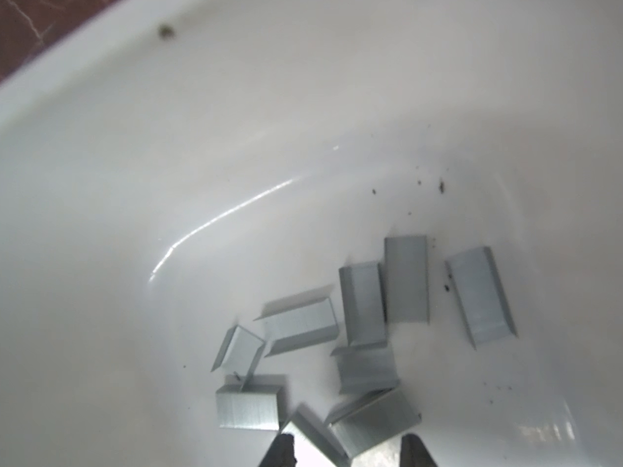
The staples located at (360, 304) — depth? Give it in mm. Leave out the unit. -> 107
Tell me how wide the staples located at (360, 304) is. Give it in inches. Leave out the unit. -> 0.5
